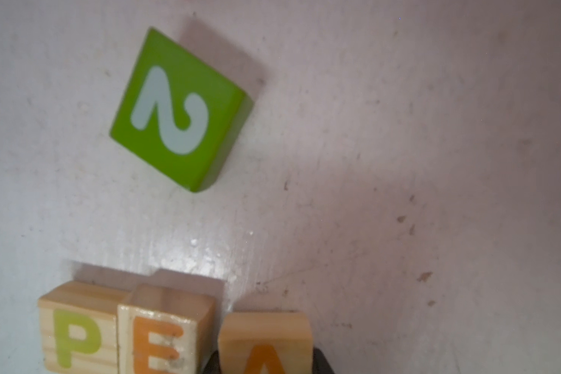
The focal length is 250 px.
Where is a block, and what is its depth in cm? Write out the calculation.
Position in the image: (184, 109)
Endpoints: (144, 159), (208, 66)
Apparent size = √((208 − 144)² + (159 − 66)²) = 113 px
Real size ≈ 3.1 cm
Distance from the camera = focal length × real size ÷ apparent size = 250 × 3.1 ÷ 113 = 6.9 cm
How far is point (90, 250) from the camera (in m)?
0.099
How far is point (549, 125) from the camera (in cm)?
7.5
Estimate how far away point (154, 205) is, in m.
0.093
